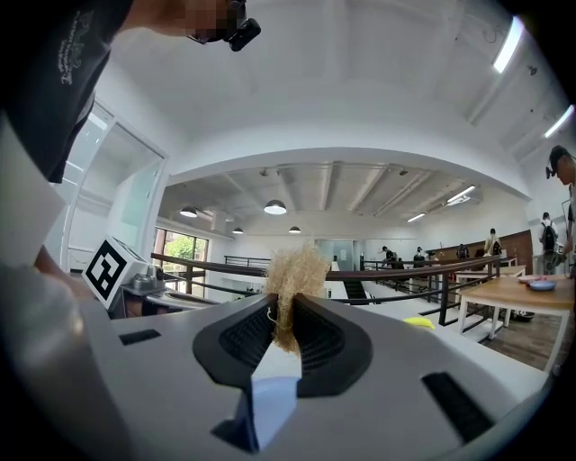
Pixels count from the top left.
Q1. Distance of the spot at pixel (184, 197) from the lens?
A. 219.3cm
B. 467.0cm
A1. B. 467.0cm

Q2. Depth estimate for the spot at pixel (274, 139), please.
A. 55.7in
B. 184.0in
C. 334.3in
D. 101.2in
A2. A. 55.7in

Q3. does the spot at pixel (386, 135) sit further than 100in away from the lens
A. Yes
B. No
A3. B. No

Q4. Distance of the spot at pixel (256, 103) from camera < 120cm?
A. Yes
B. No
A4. B. No

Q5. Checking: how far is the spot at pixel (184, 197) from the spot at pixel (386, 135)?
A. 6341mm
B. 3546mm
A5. A. 6341mm

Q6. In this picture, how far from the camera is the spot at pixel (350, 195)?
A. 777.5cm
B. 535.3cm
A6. B. 535.3cm

